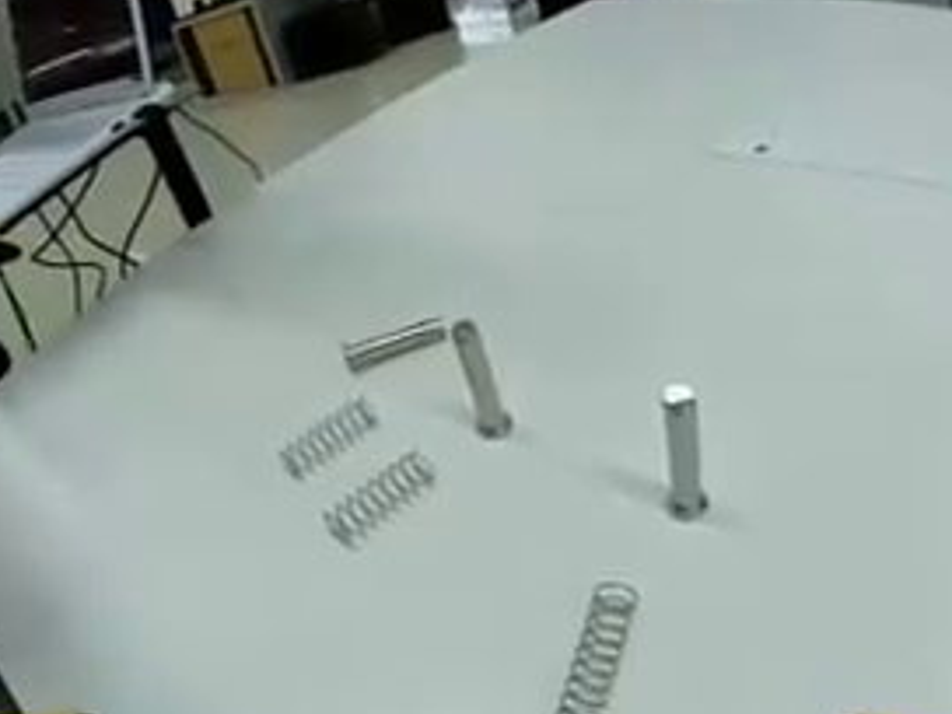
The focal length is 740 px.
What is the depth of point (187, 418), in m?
0.43
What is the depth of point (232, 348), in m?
0.48
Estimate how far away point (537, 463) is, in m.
0.33
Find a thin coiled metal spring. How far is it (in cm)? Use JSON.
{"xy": [348, 421], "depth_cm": 38.5}
